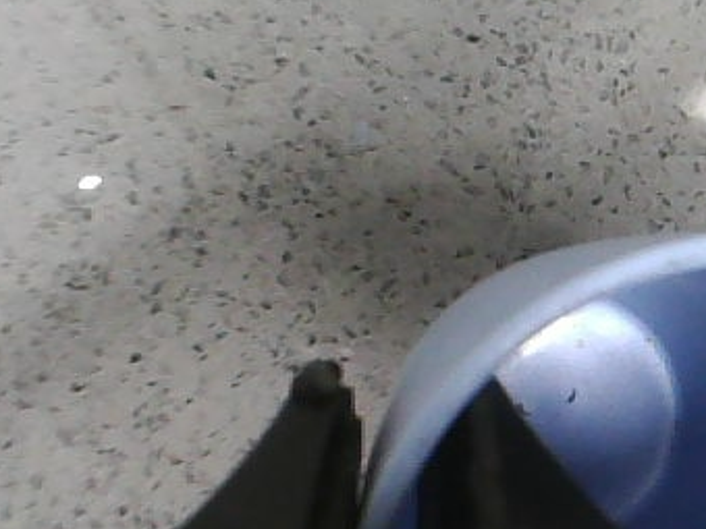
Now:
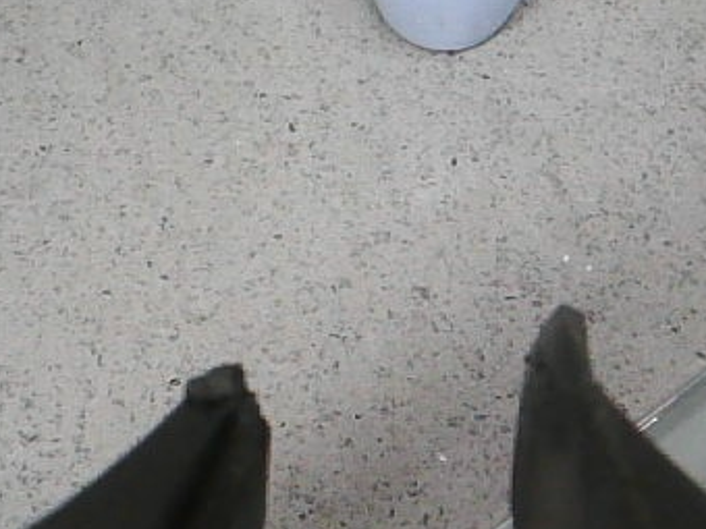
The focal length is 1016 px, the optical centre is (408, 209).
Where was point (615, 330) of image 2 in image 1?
out of view
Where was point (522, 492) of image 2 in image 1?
on the gripper
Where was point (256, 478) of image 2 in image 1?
on the gripper
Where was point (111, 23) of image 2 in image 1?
out of view
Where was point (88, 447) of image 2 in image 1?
out of view
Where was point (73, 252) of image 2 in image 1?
out of view
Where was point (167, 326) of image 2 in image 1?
out of view
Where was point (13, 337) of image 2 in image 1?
out of view
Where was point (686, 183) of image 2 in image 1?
out of view
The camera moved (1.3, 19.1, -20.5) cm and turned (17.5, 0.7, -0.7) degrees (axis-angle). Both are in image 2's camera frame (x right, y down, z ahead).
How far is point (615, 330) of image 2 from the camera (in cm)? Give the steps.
In image 1: out of view, so can't triangulate
Depth ≈ 35.0 cm
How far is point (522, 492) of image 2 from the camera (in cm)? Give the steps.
In image 1: it moves with the camera, so can't triangulate
Depth ≈ 12.1 cm
